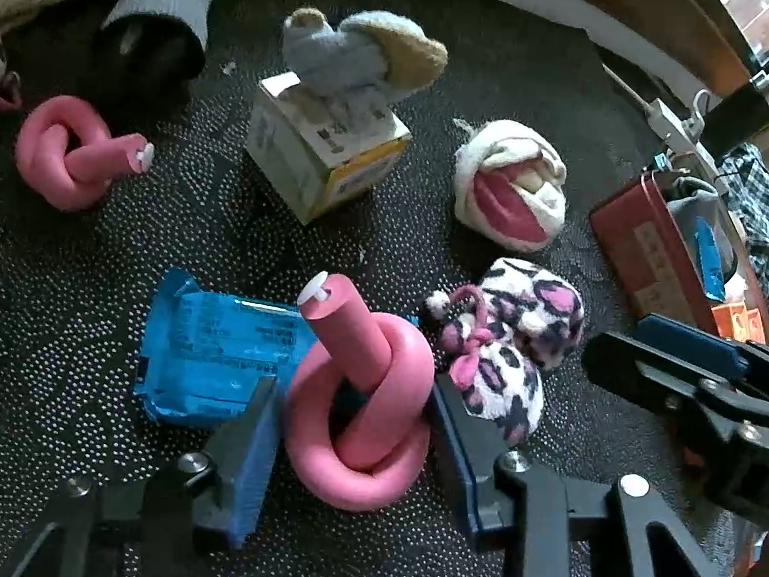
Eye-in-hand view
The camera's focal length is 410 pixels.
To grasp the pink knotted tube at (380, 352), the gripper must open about four centimetres.
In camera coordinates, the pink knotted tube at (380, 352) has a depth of eleven centimetres.
